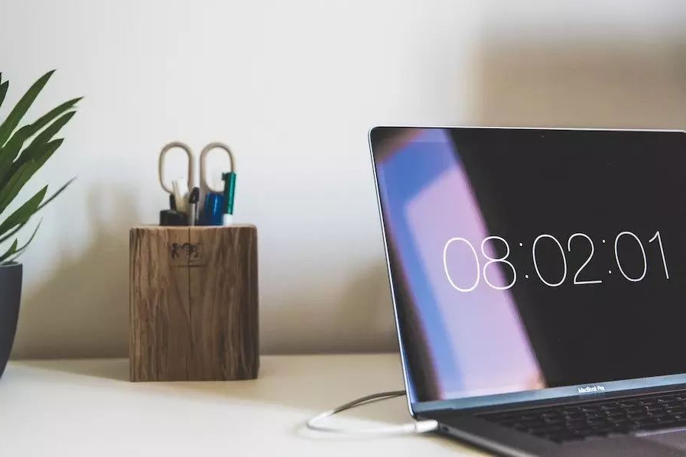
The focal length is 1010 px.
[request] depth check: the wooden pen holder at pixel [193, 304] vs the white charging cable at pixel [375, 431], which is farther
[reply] The wooden pen holder
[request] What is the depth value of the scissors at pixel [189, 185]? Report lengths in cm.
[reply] 86 centimetres
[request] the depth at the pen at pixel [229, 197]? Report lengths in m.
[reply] 0.84 metres
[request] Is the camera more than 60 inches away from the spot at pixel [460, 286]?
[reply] Nope
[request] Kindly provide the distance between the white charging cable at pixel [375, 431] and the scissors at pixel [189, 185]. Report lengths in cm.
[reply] 29 centimetres
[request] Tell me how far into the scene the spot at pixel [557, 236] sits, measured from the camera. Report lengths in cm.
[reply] 75 centimetres
